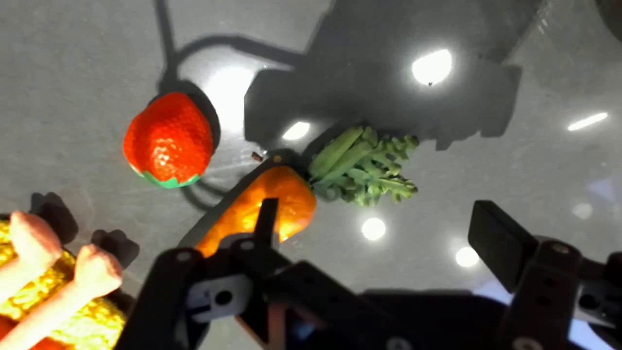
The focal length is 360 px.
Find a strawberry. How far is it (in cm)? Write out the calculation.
Position in the image: (167, 144)
Edge pixels: (136, 172), (204, 117)
Size in pixels = sqrt((204 - 136)**2 + (172 - 117)**2) = 87 px
True size ~ 4.5 cm
Depth = focal length * true size / size in pixels = 360 * 4.5 / 87 = 18.6 cm
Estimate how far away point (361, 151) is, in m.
0.21
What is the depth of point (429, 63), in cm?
21.3
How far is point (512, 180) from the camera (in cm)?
24.9
